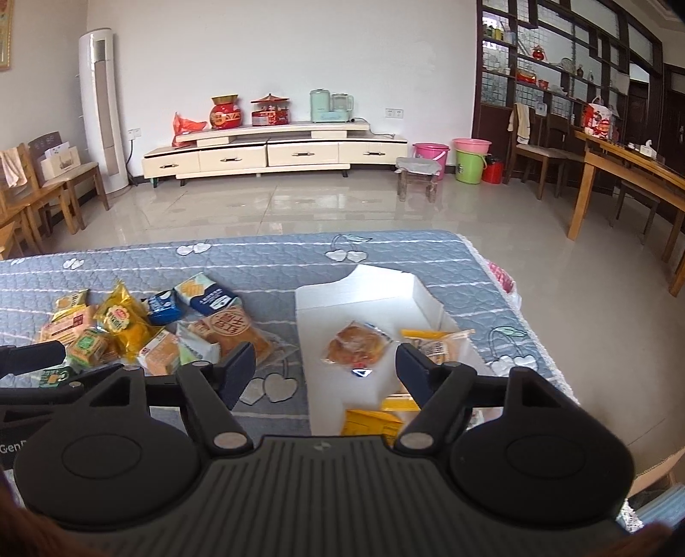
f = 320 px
Prompt: Please estimate how far the stool @ (x=418, y=178) lies from the TV cabinet @ (x=274, y=154).
[A] 1.15 meters [B] 1.85 meters [C] 2.98 meters [D] 0.72 meters
Response: [A] 1.15 meters

Prompt: Estimate the distance between the camera and the yellow bag @ (x=122, y=319).
[A] 0.33 meters [B] 0.69 meters
Response: [A] 0.33 meters

Prompt: How much farther off is the TV cabinet @ (x=274, y=154) than the navy pack @ (x=212, y=296)?
[A] 1.15 meters [B] 2.02 meters
Response: [B] 2.02 meters

